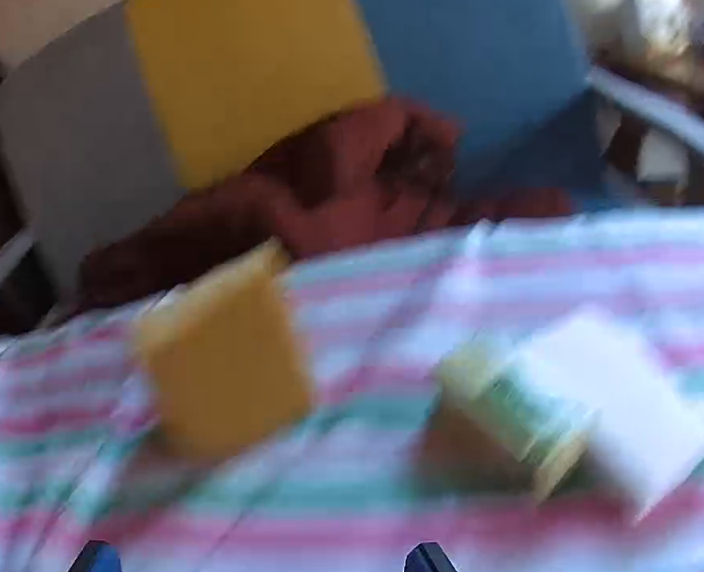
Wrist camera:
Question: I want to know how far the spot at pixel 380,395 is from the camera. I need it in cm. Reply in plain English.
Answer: Measured from the camera, the spot at pixel 380,395 is 24.5 centimetres away.

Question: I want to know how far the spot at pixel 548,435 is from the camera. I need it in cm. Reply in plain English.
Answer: Measured from the camera, the spot at pixel 548,435 is 18.0 centimetres away.

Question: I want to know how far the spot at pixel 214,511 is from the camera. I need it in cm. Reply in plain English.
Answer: Measured from the camera, the spot at pixel 214,511 is 20.1 centimetres away.

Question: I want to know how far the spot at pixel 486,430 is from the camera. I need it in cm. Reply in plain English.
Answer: Measured from the camera, the spot at pixel 486,430 is 19.5 centimetres away.

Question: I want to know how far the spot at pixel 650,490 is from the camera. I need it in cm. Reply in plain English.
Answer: Measured from the camera, the spot at pixel 650,490 is 16.1 centimetres away.

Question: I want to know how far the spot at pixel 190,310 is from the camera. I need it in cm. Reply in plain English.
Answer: Measured from the camera, the spot at pixel 190,310 is 21.4 centimetres away.

